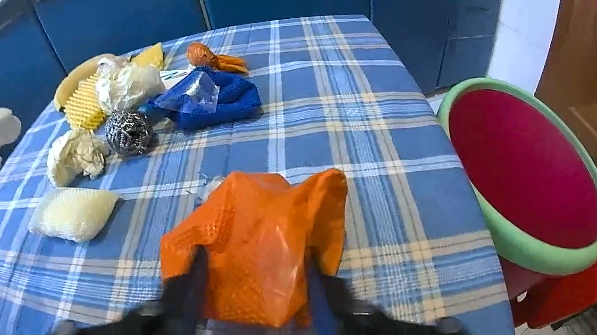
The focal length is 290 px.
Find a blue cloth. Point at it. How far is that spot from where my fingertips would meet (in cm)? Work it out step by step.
Where the fingertips would meet: pixel (258, 258), depth ~ 12.9 cm
Blue cloth: pixel (238, 93), depth ~ 25.0 cm
Ahead = object depth - fingertip depth = 25.0 - 12.9 = 12.1 cm
Right of the fingertips ~ -1.7 cm
Down from the fingertips ~ -11.3 cm
Distance = sqrt(ahead**2 + right**2 + down**2) = sqrt(12.1**2 + (-1.7)**2 + (-11.3)**2) = 16.6 cm
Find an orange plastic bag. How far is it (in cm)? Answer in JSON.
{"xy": [256, 225], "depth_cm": 11.6}
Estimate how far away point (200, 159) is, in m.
0.234
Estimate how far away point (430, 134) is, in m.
0.206
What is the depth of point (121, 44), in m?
0.587
